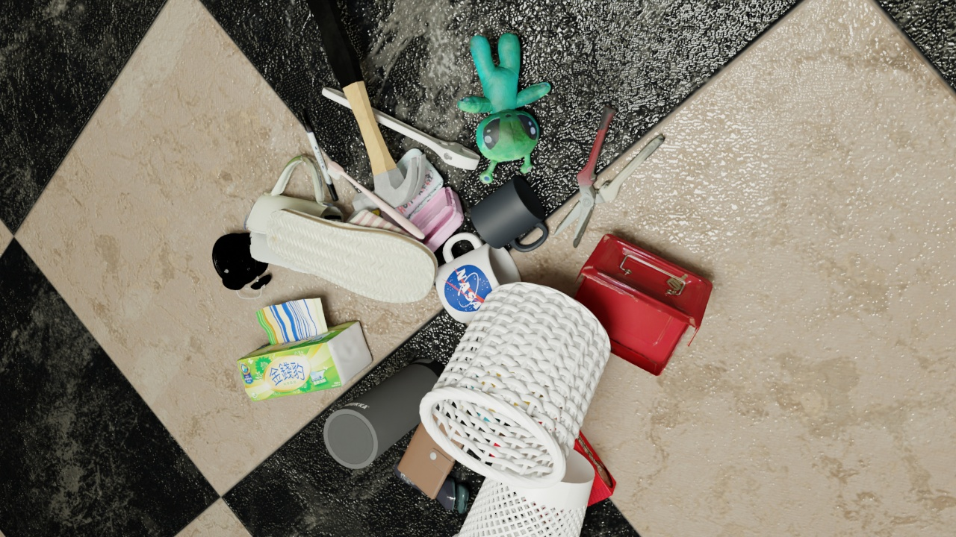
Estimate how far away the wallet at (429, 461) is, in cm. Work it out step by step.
Edge pixels: (430, 436), (405, 482)
Actual size ~ 8.3 cm
Size in the image = sqrt((430 - 405)**2 + (482 - 436)**2) = 52 px
Focal length ~ 690 px
Depth = focal length * actual size / size in the image = 690 * 8.3 / 52 = 110.1 cm
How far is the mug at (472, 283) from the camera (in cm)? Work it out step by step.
Edge pixels: (442, 305), (507, 251)
Actual size ~ 12.0 cm
Size in the image = sqrt((507 - 442)**2 + (305 - 251)**2) = 85 px
Depth = focal length * actual size / size in the image = 690 * 12.0 / 85 = 97.4 cm
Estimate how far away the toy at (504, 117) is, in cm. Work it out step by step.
Edge pixels: (514, 33), (485, 184)
Actual size ~ 20.6 cm
Size in the image = sqrt((514 - 485)**2 + (184 - 33)**2) = 154 px
Depth = focal length * actual size / size in the image = 690 * 20.6 / 154 = 92.3 cm
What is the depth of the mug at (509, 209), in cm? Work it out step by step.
Edge pixels: (490, 193), (532, 250)
Actual size ~ 9.9 cm
Size in the image = sqrt((532 - 490)**2 + (250 - 193)**2) = 71 px
Depth = focal length * actual size / size in the image = 690 * 9.9 / 71 = 96.2 cm
